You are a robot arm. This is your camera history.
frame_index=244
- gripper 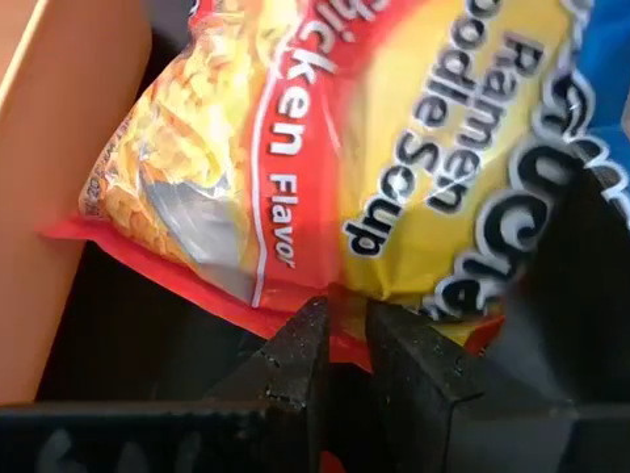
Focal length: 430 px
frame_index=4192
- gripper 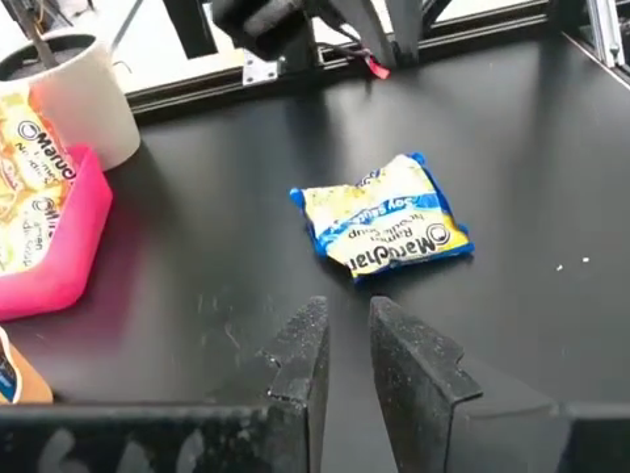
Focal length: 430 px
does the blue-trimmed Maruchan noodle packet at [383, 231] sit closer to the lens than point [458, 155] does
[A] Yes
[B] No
[A]
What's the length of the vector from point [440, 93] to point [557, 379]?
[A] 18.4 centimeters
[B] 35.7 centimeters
[B]
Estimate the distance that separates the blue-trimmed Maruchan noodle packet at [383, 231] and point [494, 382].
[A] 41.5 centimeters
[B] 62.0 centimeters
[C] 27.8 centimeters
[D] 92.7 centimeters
[C]
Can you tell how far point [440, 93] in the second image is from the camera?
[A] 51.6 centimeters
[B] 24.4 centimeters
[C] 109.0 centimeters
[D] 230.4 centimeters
[A]
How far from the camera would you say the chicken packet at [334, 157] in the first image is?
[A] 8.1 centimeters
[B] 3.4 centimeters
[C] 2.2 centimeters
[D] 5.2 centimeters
[A]
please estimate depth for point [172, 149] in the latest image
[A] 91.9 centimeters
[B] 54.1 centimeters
[B]
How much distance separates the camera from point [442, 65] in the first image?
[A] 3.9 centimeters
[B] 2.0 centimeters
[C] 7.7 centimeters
[C]
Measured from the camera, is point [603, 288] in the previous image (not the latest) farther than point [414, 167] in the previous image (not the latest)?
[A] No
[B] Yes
[B]
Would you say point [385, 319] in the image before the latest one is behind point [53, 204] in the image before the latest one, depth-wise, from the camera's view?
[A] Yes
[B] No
[B]
